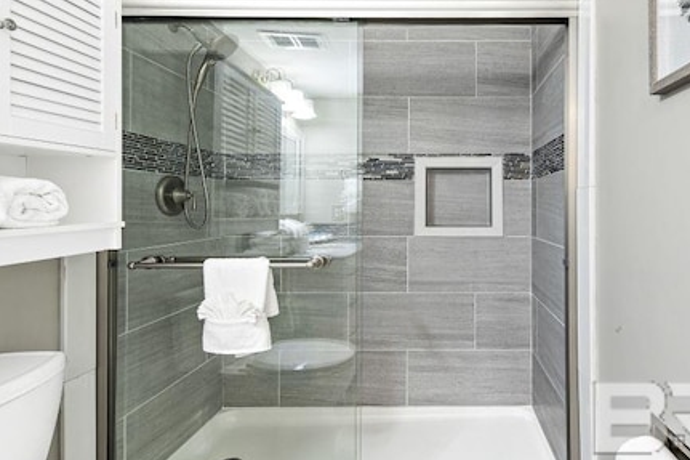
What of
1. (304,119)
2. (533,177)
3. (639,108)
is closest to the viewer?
(639,108)

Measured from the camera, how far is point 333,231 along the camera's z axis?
1878 millimetres

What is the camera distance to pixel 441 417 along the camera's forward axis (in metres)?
2.66

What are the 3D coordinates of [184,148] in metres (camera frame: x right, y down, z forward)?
(-0.56, -0.29, 1.97)

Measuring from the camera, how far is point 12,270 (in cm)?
161

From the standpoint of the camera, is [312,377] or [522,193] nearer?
[312,377]

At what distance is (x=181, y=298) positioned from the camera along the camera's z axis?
6.38 ft

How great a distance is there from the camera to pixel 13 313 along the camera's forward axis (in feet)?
5.29

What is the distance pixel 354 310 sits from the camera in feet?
6.34

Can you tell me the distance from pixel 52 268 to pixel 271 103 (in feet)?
2.87

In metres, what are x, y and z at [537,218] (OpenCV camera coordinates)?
(0.96, -0.06, 2.55)

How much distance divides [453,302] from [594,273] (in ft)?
4.05

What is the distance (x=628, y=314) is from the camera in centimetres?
128

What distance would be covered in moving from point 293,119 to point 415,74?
3.68ft

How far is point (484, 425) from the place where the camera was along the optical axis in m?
2.57

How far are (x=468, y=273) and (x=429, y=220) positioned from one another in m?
0.35

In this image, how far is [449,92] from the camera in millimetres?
2747

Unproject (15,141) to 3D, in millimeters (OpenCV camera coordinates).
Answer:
(-741, -197, 1312)

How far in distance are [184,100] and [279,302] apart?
787mm

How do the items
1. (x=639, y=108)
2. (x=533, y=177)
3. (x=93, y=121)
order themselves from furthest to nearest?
1. (x=533, y=177)
2. (x=93, y=121)
3. (x=639, y=108)

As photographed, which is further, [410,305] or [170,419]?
[410,305]

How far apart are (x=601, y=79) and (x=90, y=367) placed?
6.25 ft
